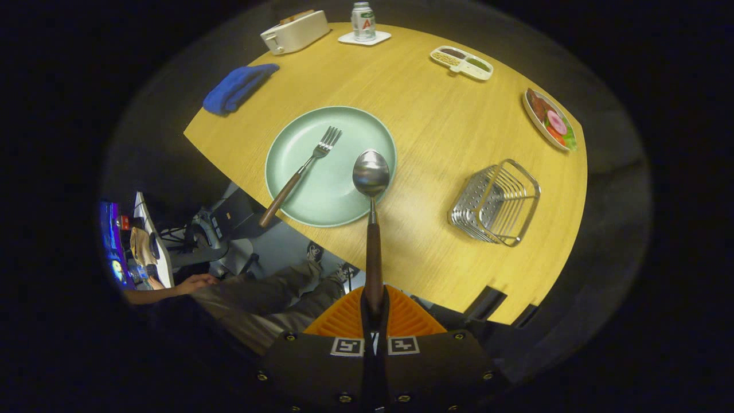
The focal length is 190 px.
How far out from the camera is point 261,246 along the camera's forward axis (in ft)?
3.769

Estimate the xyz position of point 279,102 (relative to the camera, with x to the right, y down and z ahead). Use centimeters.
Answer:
(-20.4, -28.3, 30.8)

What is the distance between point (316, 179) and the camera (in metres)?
0.291

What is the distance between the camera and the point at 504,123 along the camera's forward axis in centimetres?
27.9

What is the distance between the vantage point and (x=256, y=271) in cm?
114.3

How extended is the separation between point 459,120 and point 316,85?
12.26 inches

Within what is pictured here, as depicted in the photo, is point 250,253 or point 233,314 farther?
point 250,253

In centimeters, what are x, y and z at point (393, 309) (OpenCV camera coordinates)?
(1.3, 6.7, 10.1)

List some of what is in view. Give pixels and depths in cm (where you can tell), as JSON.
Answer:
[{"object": "wooden table", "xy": [430, 115], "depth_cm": 28.8}, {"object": "blue cloth", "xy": [236, 87]}, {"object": "fork", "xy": [304, 169], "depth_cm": 27.6}, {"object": "wire cutlery holder", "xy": [496, 202]}, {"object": "green plate", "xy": [298, 143], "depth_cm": 29.1}, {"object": "spoon", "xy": [372, 192]}]

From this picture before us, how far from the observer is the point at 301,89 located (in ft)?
1.005

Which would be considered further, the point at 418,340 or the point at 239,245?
the point at 239,245

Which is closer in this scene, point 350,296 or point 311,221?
point 350,296

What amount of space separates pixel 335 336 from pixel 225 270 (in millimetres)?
1682

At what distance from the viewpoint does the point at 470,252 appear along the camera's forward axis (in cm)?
27.4

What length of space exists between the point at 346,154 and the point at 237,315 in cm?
42.8

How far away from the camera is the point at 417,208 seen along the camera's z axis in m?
0.282

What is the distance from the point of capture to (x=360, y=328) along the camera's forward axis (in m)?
0.082

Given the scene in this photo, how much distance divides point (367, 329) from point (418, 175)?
0.847 ft
